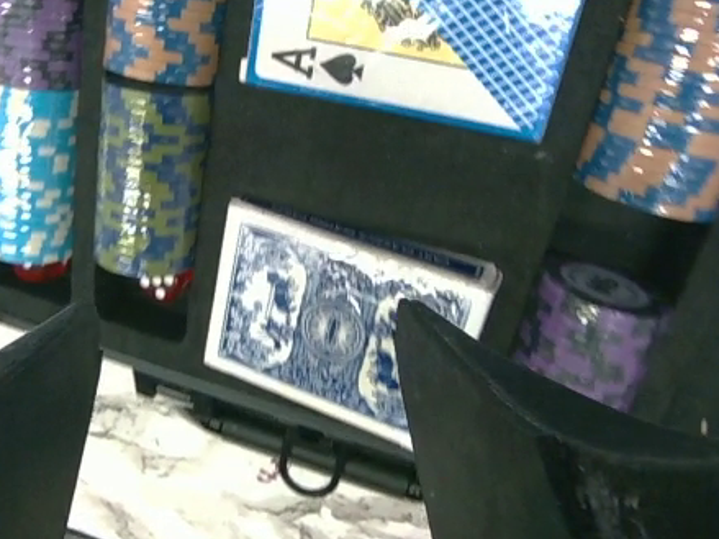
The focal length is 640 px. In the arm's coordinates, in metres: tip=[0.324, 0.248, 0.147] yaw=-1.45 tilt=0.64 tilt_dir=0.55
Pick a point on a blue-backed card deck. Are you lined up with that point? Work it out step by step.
Blue-backed card deck: pixel (305, 302)
Spot straight below the gripper: (316, 233)
Gap right in the image ~ -0.004 m
Gap up in the image ~ -0.025 m
Image right, in the arm's axes = (cos(yaw), sin(yaw)) = (cos(-1.45), sin(-1.45)) = (0.121, -0.993)
Image up, in the arm's axes = (-sin(yaw), cos(yaw)) = (0.993, 0.121)
Move = gap right * image right + gap up * image up = -0.004 * (0.121, -0.993) + (-0.025) * (0.993, 0.121) = (-0.025, 0.001) m
Target = tip + move = (0.324, 0.248) + (-0.025, 0.001) = (0.299, 0.249) m
Distance to move = sqrt((-0.025)**2 + 0.001**2) = 0.025 m
Lined up (within 0.02 m)? 0.025 >= 0.02, so no
